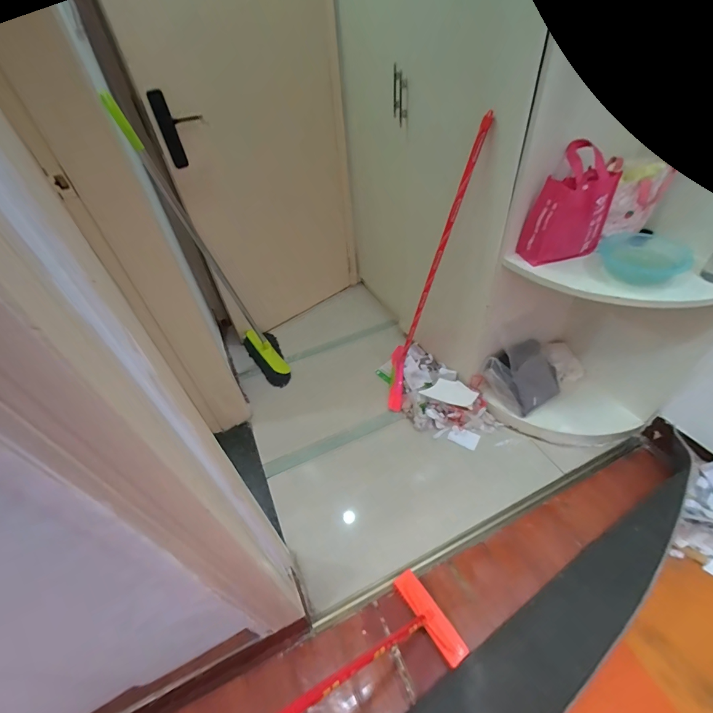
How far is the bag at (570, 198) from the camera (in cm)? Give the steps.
Endpoints: (597, 147), (531, 266)
Actual size: about 36.7 cm
Apparent size = sqrt((597 - 531)^2 + (266 - 147)^2) = 136 px
Focal length: about 360 px
Depth = focal length * actual size / apparent size = 360 * 36.7 / 136 = 97.1 cm
